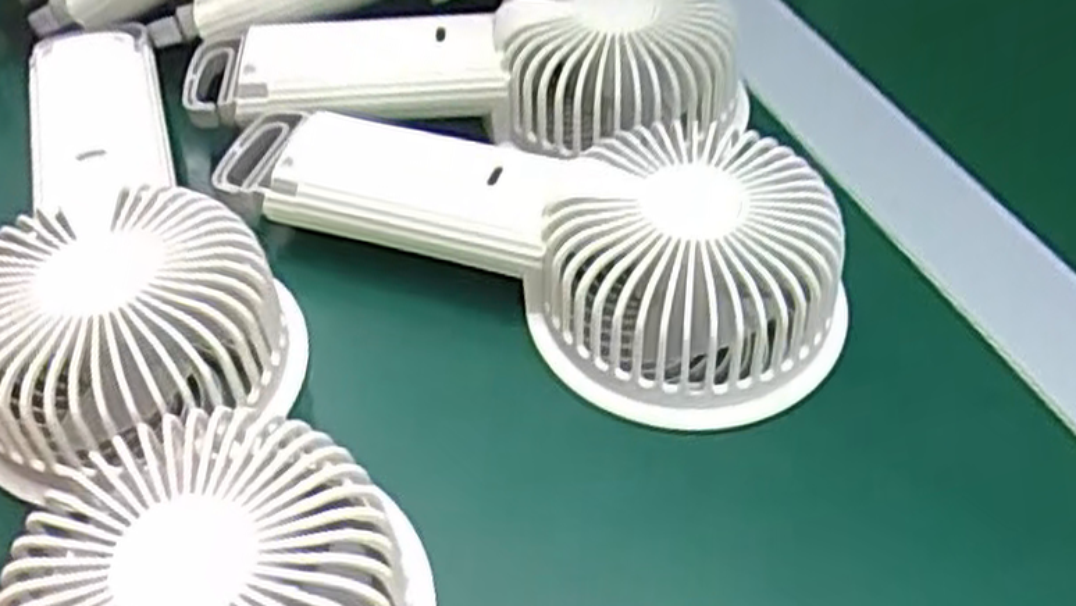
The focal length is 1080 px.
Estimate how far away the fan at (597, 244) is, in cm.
31.1
